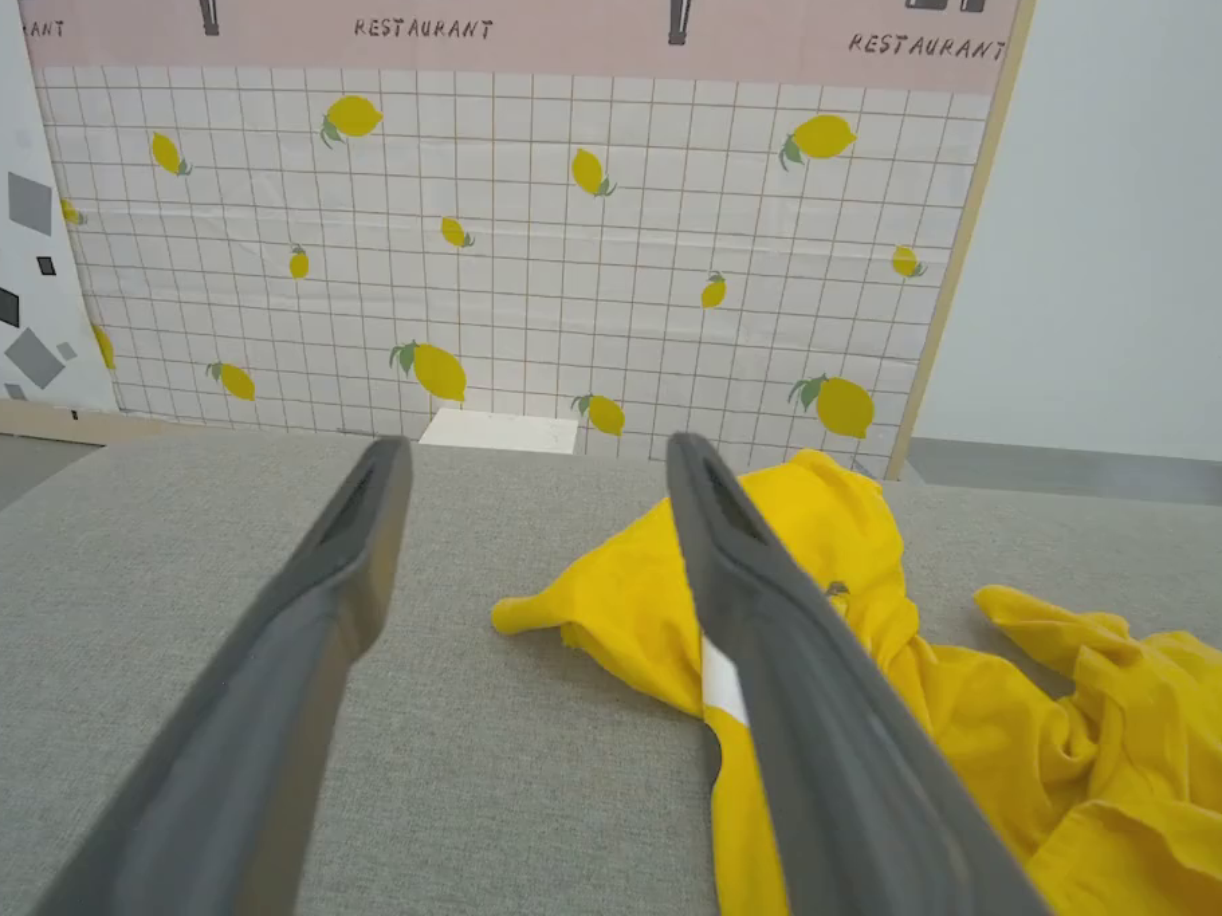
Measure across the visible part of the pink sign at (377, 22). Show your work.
Actual size ≈ 121.9 cm
Opposite edges: (26, 22), (1012, 22)
Size in the image = 1012 - 26 = 986 px
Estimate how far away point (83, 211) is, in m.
0.952
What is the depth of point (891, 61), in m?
0.735
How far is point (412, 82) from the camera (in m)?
0.817
